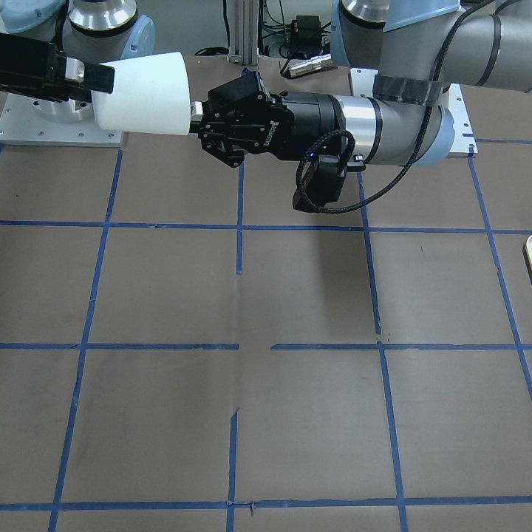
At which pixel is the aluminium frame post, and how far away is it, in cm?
(244, 15), 109.2 cm
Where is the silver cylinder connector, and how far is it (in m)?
(318, 63), 1.185 m
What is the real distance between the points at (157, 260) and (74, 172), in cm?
26.9
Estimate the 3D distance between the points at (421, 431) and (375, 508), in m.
0.137
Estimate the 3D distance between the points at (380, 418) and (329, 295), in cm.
22.3
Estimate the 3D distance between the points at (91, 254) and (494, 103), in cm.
92.7
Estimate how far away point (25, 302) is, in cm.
87.3
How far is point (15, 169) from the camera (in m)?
1.016
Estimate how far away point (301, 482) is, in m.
0.752
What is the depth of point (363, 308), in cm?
90.0
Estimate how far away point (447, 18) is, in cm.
54.5
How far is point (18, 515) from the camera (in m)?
0.713
